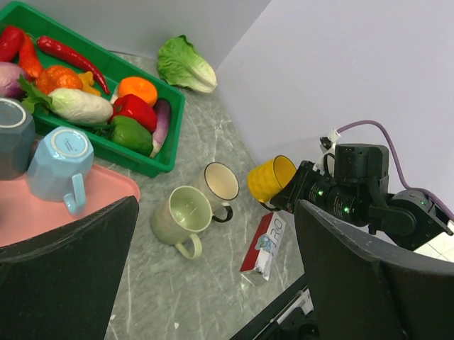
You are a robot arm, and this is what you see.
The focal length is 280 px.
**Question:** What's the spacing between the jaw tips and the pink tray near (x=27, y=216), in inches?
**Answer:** 15.4 in

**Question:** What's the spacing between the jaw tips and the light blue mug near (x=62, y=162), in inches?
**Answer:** 12.3 in

